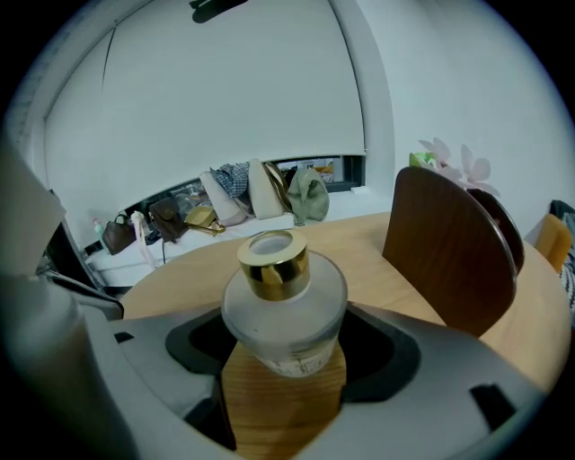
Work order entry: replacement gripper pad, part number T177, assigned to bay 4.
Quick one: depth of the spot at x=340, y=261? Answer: From where the picture was taken, the spot at x=340, y=261 is about 7.1 inches away.
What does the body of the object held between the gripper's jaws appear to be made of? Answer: It appears to be made of frosted glass or translucent plastic.
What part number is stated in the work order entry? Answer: T177
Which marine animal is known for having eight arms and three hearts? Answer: The octopus.
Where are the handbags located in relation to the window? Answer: The handbags are on the white ledge beneath the covered window.
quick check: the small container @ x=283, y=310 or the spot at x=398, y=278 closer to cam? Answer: Between the small container @ x=283, y=310 and the spot at x=398, y=278, the one more in the foreground is the small container @ x=283, y=310.
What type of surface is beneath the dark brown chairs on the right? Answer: A light wooden tabletop.
